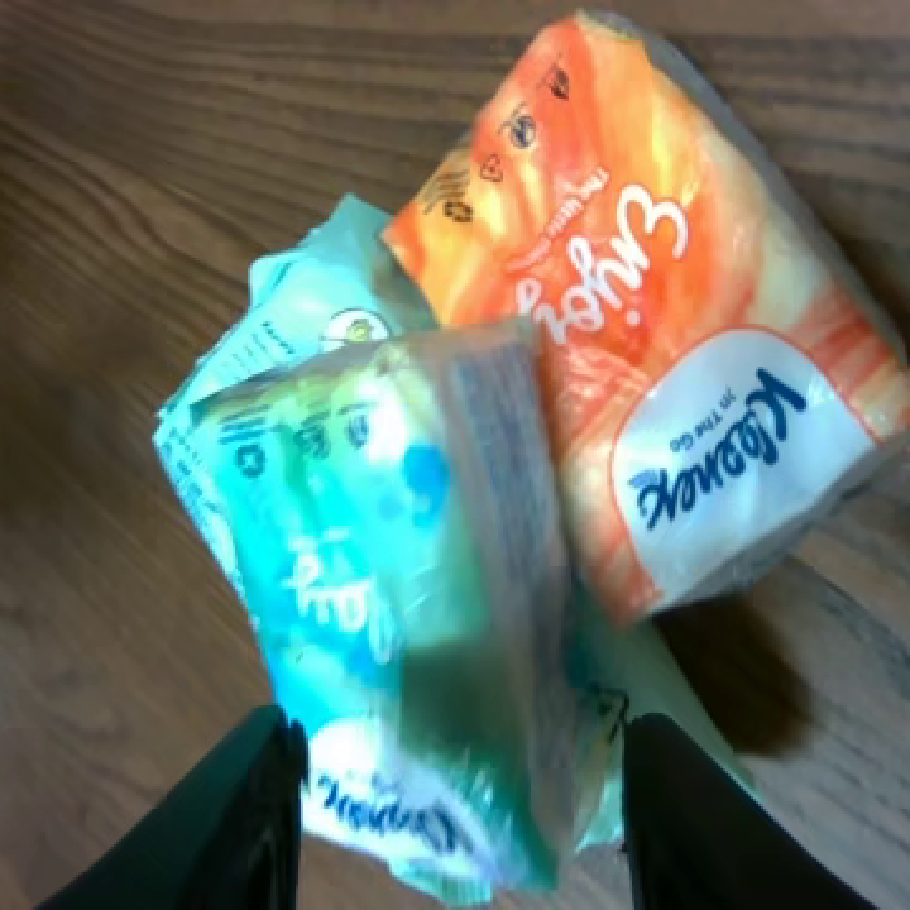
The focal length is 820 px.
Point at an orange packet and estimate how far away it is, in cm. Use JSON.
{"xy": [610, 223], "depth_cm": 11.3}
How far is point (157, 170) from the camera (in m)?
0.214
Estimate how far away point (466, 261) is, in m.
0.126
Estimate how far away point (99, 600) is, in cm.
25.9
